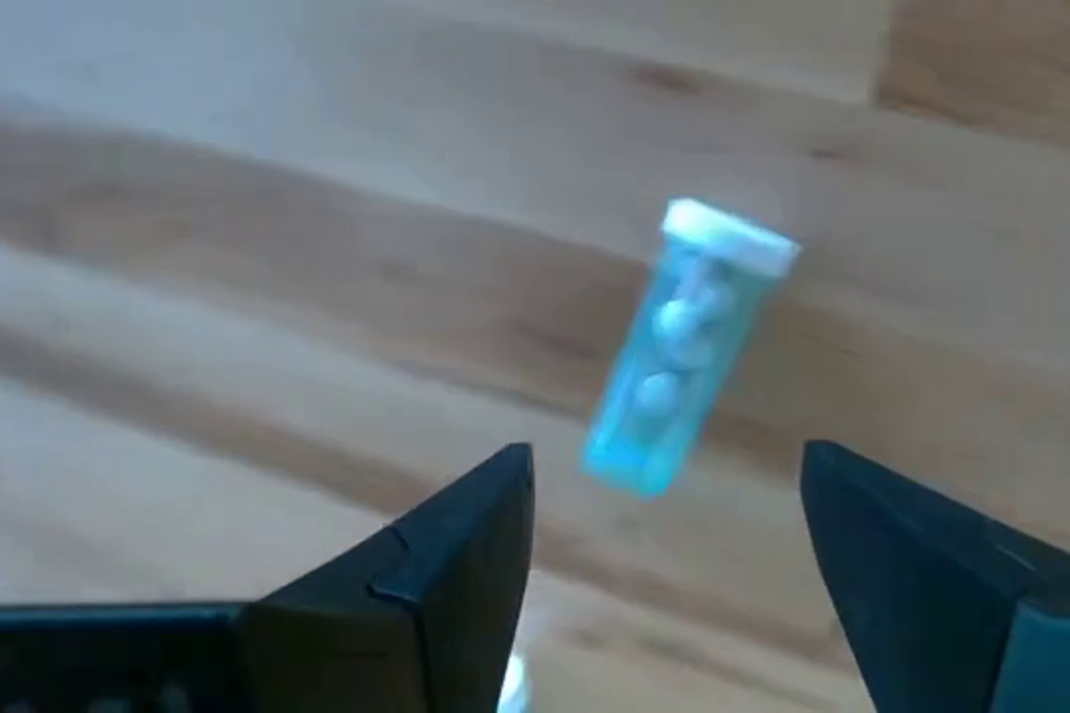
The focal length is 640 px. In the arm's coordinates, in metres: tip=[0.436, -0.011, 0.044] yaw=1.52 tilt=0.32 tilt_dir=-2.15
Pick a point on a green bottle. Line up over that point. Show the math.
Green bottle: pixel (680, 369)
Going straight down, the gripper lands at: (715, 395)
Offset right in the image ~ -0.008 m
Offset up in the image ~ 0.006 m
Image right, in the arm's axes = (cos(yaw), sin(yaw)) = (cos(1.52), sin(1.52)) = (0.051, 0.999)
Image up, in the arm's axes = (-sin(yaw), cos(yaw)) = (-0.999, 0.051)
Move = offset right * image right + offset up * image up = -0.008 * (0.051, 0.999) + 0.006 * (-0.999, 0.051) = (-0.006, -0.008) m
Goal = tip + move = (0.436, -0.011) + (-0.006, -0.008) = (0.430, -0.019) m
Length of the move = sqrt((-0.006)**2 + (-0.008)**2) = 0.010 m
Already lined up (within 0.02 m)? 0.010 < 0.02, so yes
